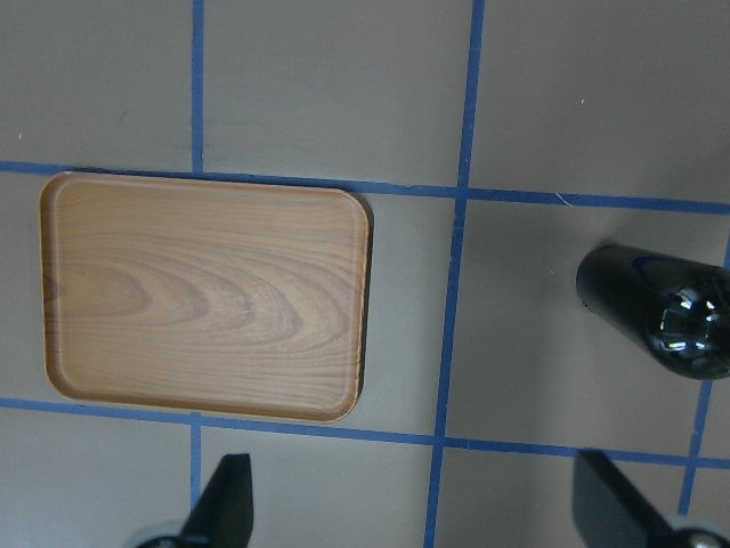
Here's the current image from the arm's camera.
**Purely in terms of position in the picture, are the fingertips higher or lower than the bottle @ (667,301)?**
lower

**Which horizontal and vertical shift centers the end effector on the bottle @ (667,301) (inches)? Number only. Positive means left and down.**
-6.8, -0.9

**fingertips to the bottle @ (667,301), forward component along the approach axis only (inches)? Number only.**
6.9

